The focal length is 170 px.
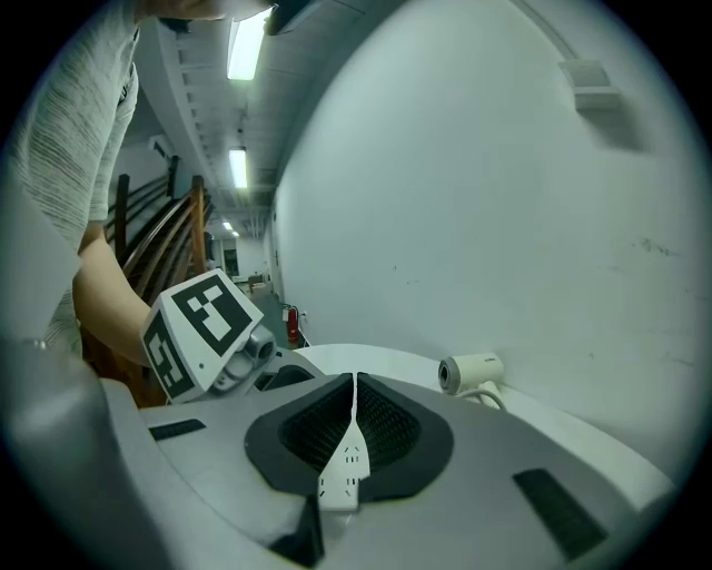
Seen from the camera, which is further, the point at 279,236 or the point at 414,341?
the point at 279,236

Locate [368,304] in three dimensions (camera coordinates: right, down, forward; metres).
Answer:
(0.050, 0.079, 0.661)

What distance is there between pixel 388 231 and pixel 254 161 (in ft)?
8.994

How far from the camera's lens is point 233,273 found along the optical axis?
3551mm

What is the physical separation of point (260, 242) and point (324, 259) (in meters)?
3.723

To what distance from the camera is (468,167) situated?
0.272 metres

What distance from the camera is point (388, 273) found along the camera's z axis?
0.538 meters

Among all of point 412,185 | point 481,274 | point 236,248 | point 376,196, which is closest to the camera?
point 481,274

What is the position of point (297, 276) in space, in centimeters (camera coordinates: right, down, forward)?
(-59.2, -8.1, 164.1)

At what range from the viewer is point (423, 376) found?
1.099 feet

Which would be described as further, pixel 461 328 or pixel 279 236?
pixel 279 236

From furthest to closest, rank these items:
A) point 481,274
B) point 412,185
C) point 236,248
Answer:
1. point 236,248
2. point 412,185
3. point 481,274

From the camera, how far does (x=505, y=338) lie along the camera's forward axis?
262 millimetres

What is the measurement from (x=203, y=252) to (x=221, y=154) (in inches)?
53.28

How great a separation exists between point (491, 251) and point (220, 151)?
2924mm

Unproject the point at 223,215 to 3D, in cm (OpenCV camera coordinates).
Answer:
(-303.5, -158.0, 308.2)

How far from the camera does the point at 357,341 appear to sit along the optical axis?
2.527 ft

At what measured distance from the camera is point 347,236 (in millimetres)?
734

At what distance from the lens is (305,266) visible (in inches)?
54.25

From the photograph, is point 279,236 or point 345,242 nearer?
point 345,242

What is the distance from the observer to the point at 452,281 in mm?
358

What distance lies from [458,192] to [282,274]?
265.6 cm

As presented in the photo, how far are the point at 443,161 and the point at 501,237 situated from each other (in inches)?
8.65
